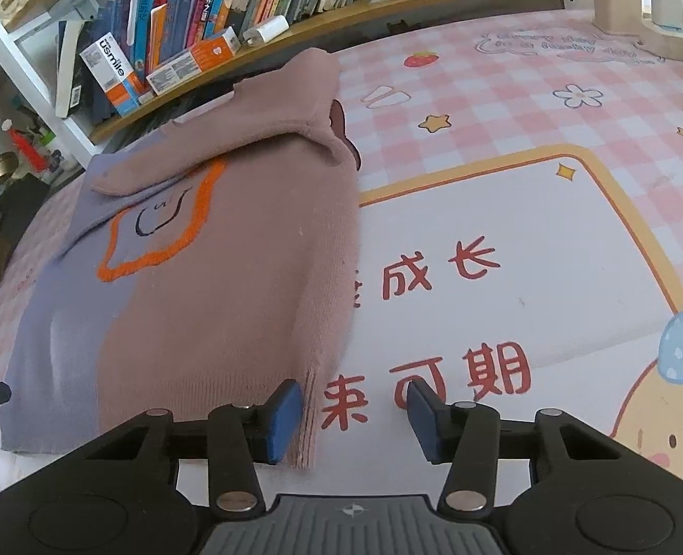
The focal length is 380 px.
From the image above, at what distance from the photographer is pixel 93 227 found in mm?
387

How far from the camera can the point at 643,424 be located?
117mm

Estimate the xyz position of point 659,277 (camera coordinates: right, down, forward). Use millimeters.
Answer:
(160, -2, 149)

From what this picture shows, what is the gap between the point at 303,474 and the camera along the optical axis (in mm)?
159

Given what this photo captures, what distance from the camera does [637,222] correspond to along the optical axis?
0.560 feet

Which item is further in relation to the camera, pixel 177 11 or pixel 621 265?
pixel 177 11

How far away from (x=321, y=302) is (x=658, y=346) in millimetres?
170

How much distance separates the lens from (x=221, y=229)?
278 mm

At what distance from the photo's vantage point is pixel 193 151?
1.186ft

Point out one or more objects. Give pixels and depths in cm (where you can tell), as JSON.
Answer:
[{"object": "sweater", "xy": [217, 281], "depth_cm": 24.5}, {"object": "power strip", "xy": [675, 41]}]

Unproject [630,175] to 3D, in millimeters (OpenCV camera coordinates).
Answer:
(180, -67, 190)

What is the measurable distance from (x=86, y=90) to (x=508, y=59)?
648 millimetres

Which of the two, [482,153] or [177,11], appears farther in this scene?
[177,11]

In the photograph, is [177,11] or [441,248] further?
[177,11]

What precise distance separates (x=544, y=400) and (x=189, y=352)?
0.626 feet

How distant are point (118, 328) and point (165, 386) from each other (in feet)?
0.280

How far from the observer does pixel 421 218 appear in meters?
0.226

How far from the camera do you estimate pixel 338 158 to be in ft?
0.897
